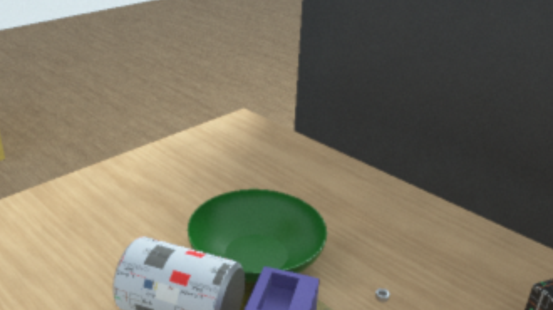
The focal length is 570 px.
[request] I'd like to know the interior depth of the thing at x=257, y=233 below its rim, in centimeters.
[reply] 4
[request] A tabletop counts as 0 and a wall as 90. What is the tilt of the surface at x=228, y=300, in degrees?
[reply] 88
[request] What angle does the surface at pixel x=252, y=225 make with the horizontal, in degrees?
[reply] 26
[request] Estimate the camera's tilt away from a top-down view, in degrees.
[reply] 61
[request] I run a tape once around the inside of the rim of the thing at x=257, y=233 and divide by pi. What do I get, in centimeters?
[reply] 15
